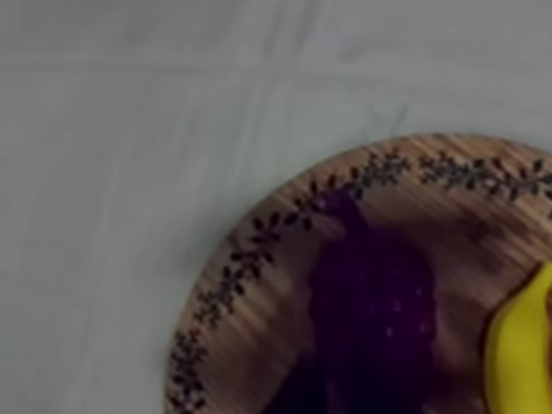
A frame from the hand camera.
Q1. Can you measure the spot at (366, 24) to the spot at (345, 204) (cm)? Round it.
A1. 12 cm

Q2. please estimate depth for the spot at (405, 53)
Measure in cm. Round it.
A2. 36 cm

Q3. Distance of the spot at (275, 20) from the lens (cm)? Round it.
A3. 39 cm

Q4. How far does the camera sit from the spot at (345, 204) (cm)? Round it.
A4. 34 cm

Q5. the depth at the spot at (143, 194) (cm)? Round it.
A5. 39 cm

